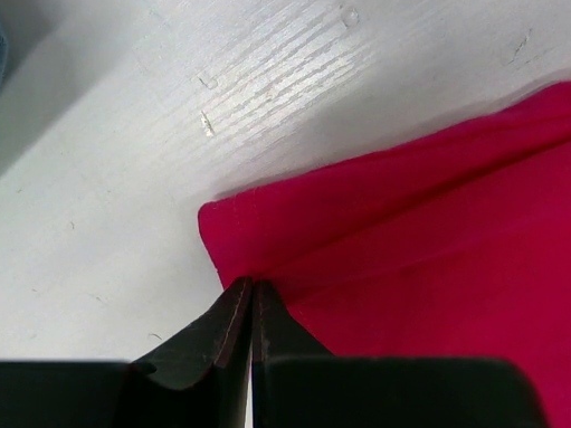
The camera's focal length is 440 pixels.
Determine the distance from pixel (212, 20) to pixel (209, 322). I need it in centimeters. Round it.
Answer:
8 centimeters or so.
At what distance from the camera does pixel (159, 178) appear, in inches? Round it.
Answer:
Roughly 6 inches.
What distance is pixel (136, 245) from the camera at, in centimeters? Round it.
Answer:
About 16 centimeters from the camera.
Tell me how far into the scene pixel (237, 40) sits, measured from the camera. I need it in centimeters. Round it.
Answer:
Somewhere near 12 centimeters.
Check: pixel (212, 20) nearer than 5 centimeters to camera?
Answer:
No.
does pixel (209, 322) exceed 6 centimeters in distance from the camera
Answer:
Yes.
